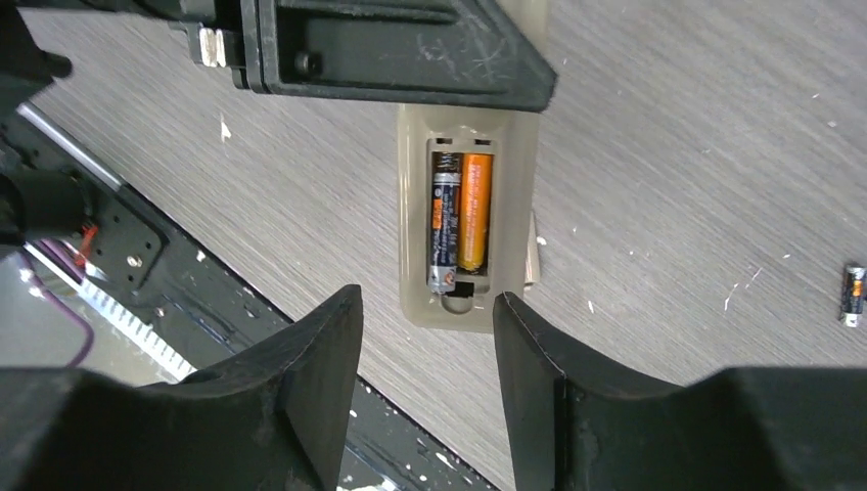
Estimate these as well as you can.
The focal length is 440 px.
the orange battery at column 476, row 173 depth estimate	15 cm
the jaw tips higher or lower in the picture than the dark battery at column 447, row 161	lower
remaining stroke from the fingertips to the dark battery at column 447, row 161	4 cm
